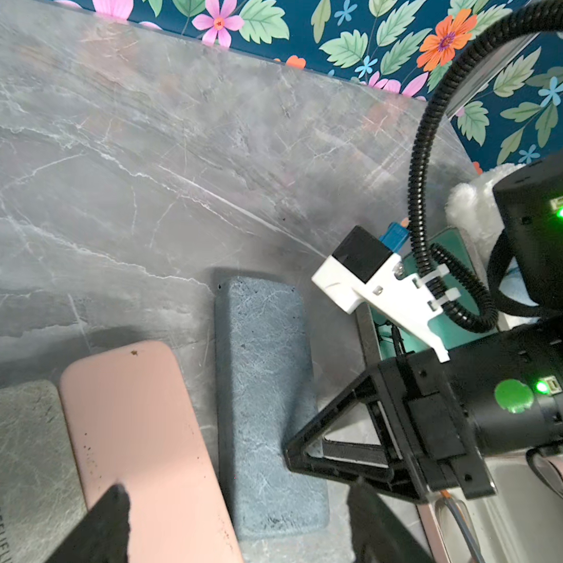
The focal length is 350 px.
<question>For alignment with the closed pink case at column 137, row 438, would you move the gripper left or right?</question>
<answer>Left.</answer>
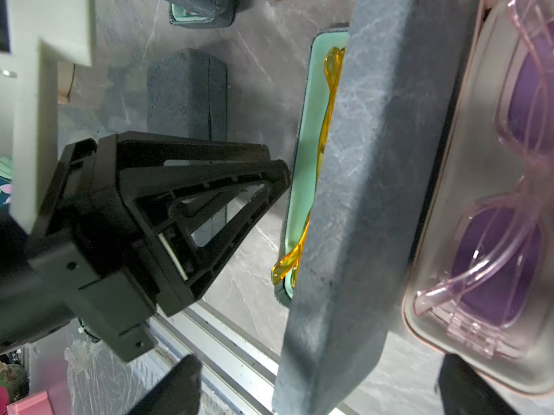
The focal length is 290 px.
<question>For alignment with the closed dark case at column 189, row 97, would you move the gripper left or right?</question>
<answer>Left.</answer>
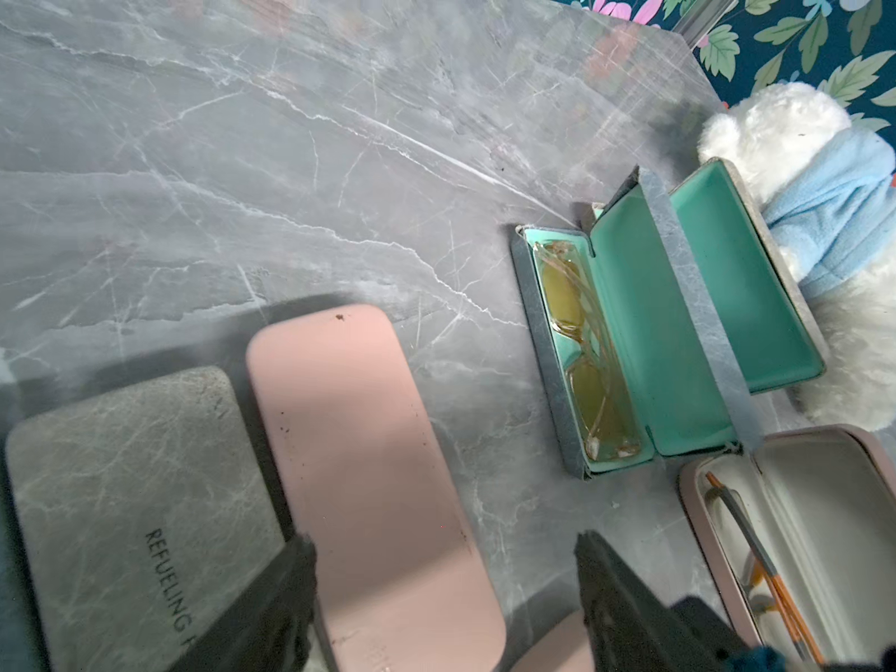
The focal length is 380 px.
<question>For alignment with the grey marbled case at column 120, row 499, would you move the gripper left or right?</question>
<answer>Left.</answer>
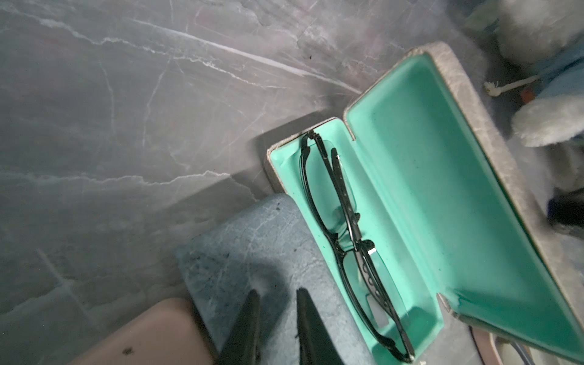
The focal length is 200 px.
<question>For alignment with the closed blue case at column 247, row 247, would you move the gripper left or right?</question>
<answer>Left.</answer>
